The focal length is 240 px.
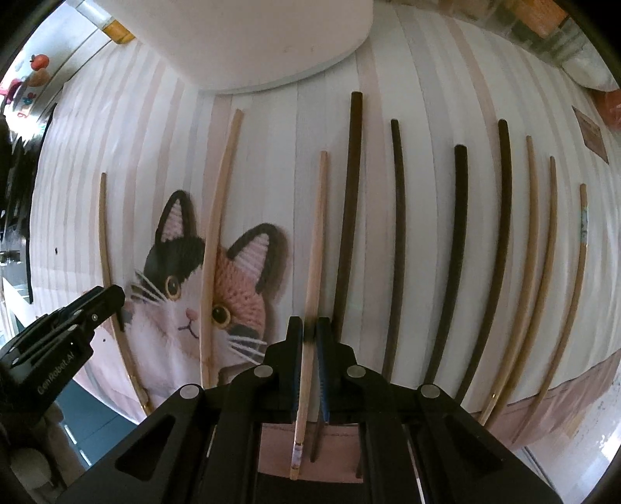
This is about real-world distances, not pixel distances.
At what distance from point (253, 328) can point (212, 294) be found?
1.18 inches

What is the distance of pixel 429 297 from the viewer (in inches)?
4.23

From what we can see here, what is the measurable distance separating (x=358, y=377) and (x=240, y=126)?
0.430 ft

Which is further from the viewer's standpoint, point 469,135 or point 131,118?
point 131,118

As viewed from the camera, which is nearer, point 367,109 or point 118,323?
point 367,109

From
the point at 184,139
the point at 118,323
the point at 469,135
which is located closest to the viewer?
the point at 469,135

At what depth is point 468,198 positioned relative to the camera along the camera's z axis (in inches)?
3.87

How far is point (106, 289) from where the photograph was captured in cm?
12.5

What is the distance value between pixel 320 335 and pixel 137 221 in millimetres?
136

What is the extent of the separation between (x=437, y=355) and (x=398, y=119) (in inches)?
4.98

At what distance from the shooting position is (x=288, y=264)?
117 mm

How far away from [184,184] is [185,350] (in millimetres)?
103

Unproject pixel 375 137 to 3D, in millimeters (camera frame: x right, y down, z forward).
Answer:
(32, -62, 102)

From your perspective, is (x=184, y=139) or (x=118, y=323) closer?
(x=184, y=139)

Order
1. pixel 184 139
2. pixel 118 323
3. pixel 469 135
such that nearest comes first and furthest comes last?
1. pixel 469 135
2. pixel 184 139
3. pixel 118 323

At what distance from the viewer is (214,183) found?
0.117 m

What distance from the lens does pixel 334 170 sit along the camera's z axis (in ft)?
0.354

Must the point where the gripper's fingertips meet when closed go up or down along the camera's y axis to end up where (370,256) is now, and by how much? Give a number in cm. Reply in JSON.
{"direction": "up", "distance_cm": 4.0}

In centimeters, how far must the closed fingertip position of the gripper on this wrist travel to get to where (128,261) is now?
13.2

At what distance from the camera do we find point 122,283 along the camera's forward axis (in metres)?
0.134

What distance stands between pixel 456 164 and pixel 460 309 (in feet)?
0.247

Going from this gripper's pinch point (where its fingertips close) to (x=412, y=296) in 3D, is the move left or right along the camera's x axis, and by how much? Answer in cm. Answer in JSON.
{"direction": "right", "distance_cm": 5.0}

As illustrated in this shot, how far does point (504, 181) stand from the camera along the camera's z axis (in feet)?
0.305

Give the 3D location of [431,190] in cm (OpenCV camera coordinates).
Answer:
(5.9, -3.6, 10.1)

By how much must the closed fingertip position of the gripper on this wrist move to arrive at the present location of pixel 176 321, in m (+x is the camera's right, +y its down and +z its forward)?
(-0.084, -0.001, 0.001)

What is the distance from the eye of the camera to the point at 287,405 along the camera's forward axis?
2.47 inches

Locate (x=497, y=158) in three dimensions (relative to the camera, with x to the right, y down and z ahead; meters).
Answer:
(0.106, -0.059, 0.092)
